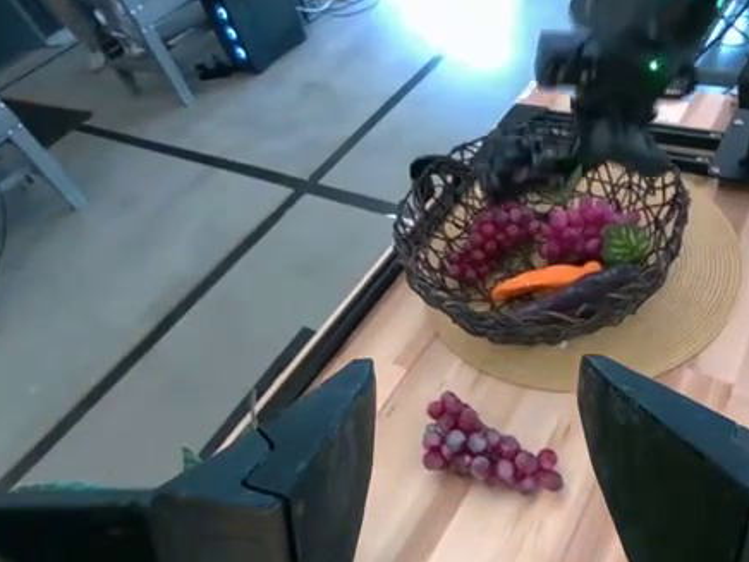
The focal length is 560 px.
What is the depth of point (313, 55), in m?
3.361
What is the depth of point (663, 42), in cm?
41.1
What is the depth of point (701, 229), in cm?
65.9
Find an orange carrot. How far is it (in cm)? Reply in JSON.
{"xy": [547, 279], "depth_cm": 61.1}
